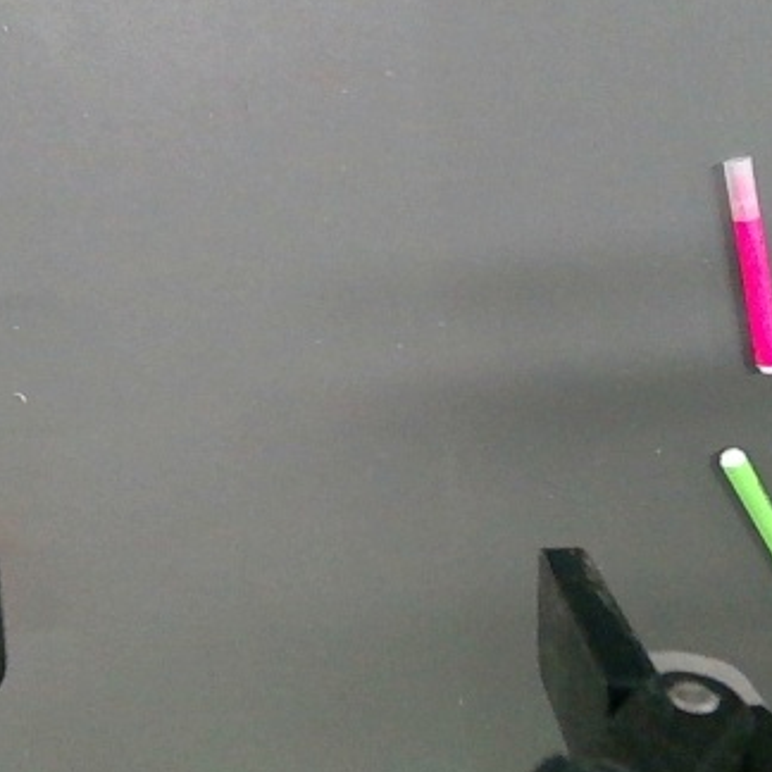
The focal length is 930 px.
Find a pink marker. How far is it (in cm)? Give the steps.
Pixel: (749, 234)
Endpoints: (738, 157), (771, 372)
Size in the image = sqrt((771 - 738)^2 + (372 - 157)^2) = 218 px
Actual size ≈ 13.0 cm
Distance = focal length * actual size / size in the image = 930 * 13.0 / 218 = 55.5 cm
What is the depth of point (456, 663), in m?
0.609
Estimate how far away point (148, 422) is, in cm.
57.9
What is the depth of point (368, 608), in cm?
60.2
